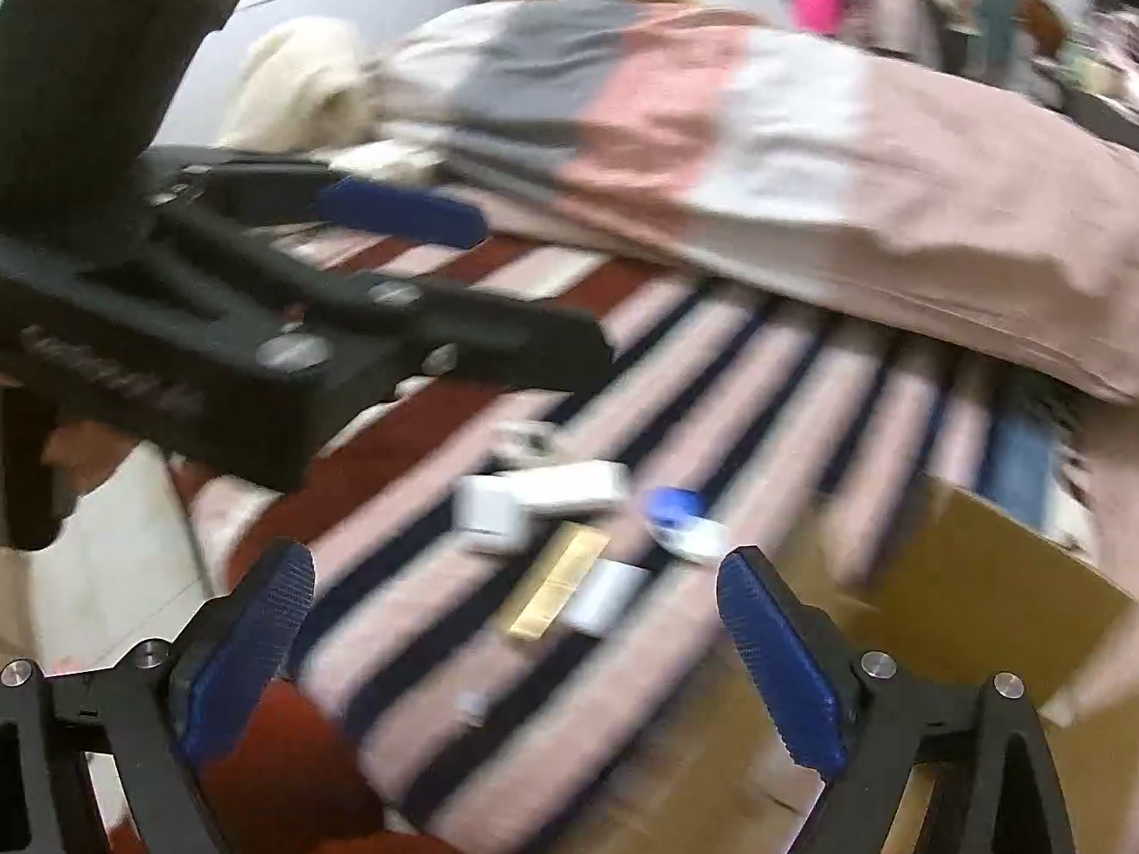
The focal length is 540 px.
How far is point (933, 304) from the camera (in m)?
0.36
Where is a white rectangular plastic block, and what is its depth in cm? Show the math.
Location: (489, 511)
Edge pixels: (492, 476), (492, 552)
Span in the image = 552 - 476 = 76 px
Real span ≈ 5.2 cm
Distance from the camera = focal length × real span / span in the image = 540 × 5.2 / 76 = 36.9 cm
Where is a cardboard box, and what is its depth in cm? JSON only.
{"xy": [700, 840], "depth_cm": 19.7}
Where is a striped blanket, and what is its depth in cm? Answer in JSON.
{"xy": [749, 398], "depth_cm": 42.0}
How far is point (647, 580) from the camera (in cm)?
32.0
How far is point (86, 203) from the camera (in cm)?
9.2
